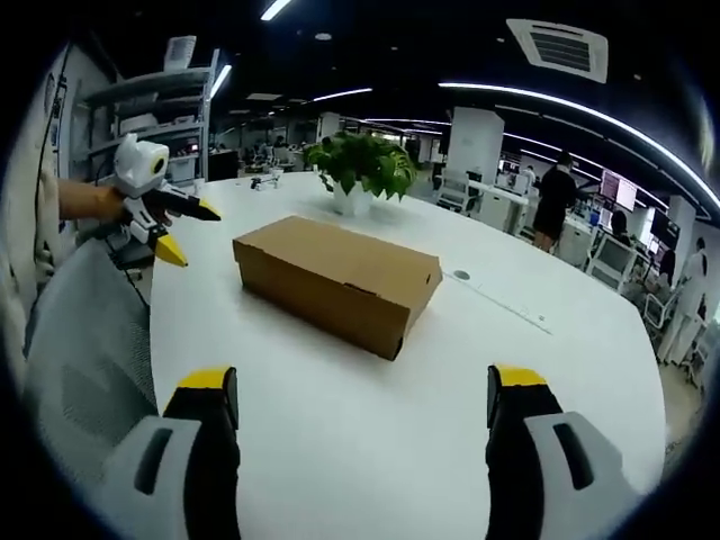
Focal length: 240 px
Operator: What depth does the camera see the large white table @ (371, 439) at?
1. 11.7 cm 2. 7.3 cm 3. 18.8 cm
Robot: 3.
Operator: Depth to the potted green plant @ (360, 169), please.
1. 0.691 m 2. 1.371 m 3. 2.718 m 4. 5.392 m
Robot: 1.
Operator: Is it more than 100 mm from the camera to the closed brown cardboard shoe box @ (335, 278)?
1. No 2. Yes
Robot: 2.
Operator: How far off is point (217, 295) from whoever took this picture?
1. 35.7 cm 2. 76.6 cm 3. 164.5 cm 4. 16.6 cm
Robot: 1.
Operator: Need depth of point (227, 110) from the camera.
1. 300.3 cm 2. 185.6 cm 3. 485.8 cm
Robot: 3.
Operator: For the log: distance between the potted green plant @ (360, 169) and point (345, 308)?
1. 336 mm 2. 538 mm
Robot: 2.
